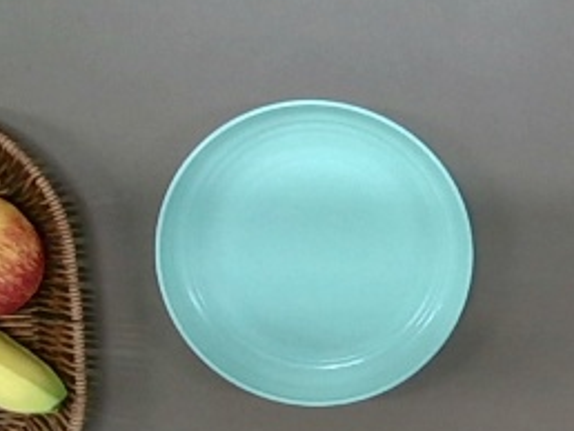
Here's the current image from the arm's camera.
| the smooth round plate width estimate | 19.8 centimetres. |
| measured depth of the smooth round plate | 55.8 centimetres. |
